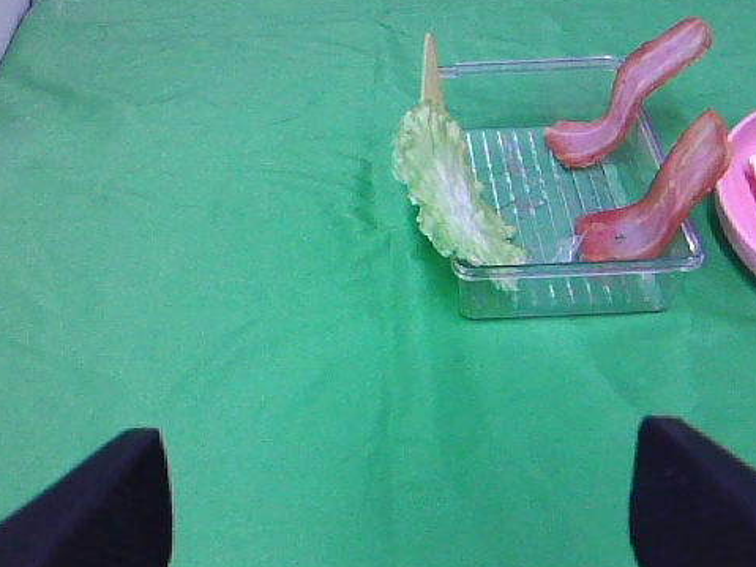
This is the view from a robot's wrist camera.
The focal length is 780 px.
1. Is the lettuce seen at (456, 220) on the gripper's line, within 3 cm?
No.
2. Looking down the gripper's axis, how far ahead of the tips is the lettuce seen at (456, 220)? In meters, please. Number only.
0.30
